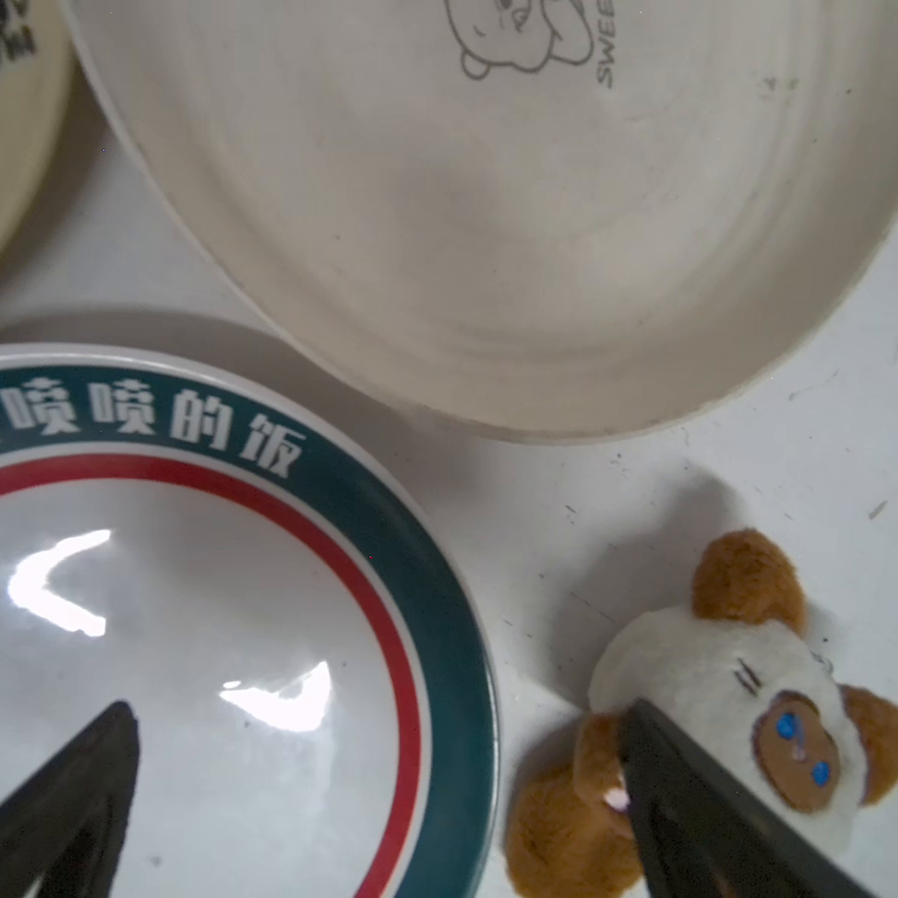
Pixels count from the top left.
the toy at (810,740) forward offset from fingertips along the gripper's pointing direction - 0.014 m
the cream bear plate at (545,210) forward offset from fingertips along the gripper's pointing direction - 0.077 m
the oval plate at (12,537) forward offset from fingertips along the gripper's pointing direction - 0.028 m
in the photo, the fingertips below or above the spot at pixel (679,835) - Above
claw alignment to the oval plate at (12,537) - Left by 0.077 m, up by 0.021 m
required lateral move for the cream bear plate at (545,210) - Right
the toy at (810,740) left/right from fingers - Right by 0.104 m
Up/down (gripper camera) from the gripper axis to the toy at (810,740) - Down
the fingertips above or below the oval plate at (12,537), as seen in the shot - Below
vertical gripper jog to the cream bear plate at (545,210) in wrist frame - Up by 0.078 m
